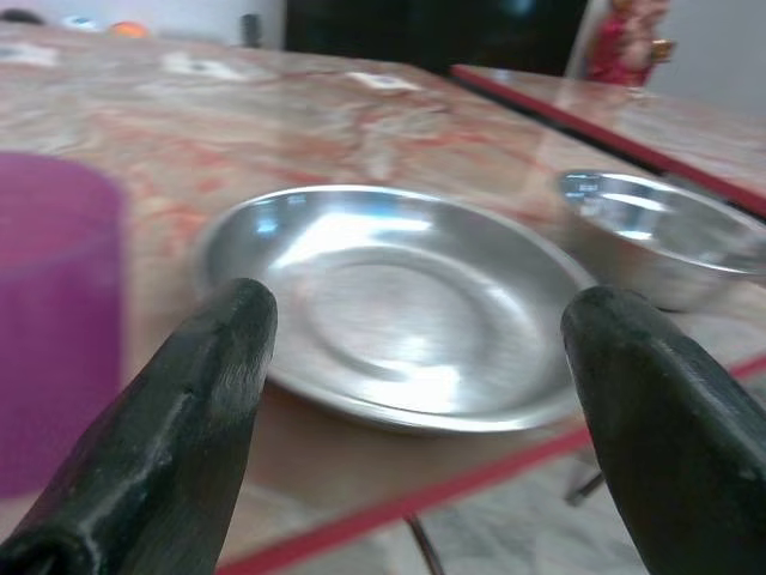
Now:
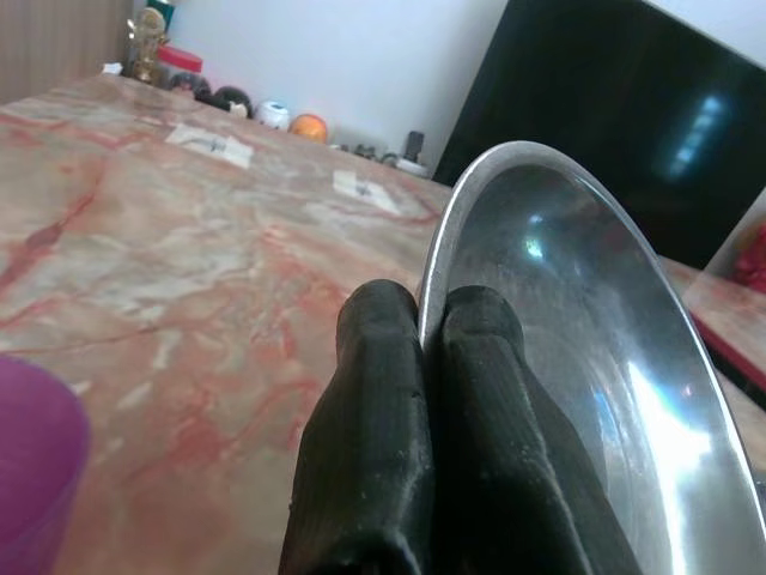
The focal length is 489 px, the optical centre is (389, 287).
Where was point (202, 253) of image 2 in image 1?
[24, 138]
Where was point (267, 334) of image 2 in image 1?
[121, 184]
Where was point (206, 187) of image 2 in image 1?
[8, 87]
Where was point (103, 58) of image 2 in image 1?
out of view
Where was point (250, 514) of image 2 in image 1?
[142, 303]
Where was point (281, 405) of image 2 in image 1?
[153, 229]
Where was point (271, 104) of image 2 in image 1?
[71, 19]
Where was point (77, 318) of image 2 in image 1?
out of view
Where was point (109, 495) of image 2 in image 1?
out of view
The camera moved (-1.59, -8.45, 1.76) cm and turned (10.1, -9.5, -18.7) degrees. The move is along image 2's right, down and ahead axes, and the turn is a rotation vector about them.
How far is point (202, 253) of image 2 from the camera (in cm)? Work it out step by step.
Match in image 1: (24, 138)
Lens distortion: small
Corrected for the turn = (24, 138) rotated by (-10.1, 9.5, 18.7) degrees = (193, 155)
Parallax in y = 155 − 253 = -98 px
Pixels from centre = 155 − 287 = -132 px
Depth = (focal length × move down − pixels from centre × move ahead) ÷ parallax = (489 × (-8.45) − (-132) × 1.76) ÷ (-98) = (-4132.05 − (-232.32)) ÷ (-98) = -3899.73 ÷ (-98) = 39.8 cm
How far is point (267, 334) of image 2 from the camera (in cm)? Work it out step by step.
Match in image 1: (121, 184)
Lens distortion: small
Corrected for the turn = (121, 184) rotated by (-10.1, 9.5, 18.7) degrees = (252, 214)
Parallax in y = 214 − 334 = -120 px
Pixels from centre = 214 − 287 = -73 px
Depth = (focal length × move down − pixels from centre × move ahead) ÷ parallax = (489 × (-8.45) − (-73) × 1.76) ÷ (-120) = (-4132.05 − (-128.48)) ÷ (-120) = -4003.57 ÷ (-120) = 33.4 cm
